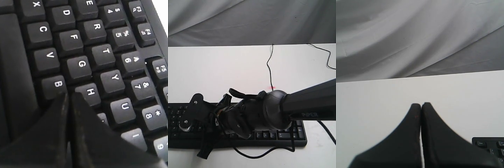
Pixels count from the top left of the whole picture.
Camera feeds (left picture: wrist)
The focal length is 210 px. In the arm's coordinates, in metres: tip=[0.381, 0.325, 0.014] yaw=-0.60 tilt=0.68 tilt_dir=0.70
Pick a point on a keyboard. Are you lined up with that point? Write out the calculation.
Keyboard: at (76, 39)
Spot straight below the gripper: (67, 119)
Gap right in the image ≈ 0.006 m
Gap up in the image ≈ 0.053 m
Image right, in the arm's axes = (cos(yaw), sin(yaw)) = (cos(-0.60), sin(-0.60)) = (0.825, -0.565)
Image up, in the arm's axes = (-sin(yaw), cos(yaw)) = (0.565, 0.825)
Move = gap right × image right + gap up × image up = 0.006 × (0.825, -0.565) + 0.053 × (0.565, 0.825) = (0.035, 0.040) m
Target = tip + move = (0.381, 0.325) + (0.035, 0.040) = (0.416, 0.365) m
Length of the move = √(0.035² + 0.040²) = 0.053 m
Lined up (within 0.02 m)? 0.053 ≥ 0.02, so no
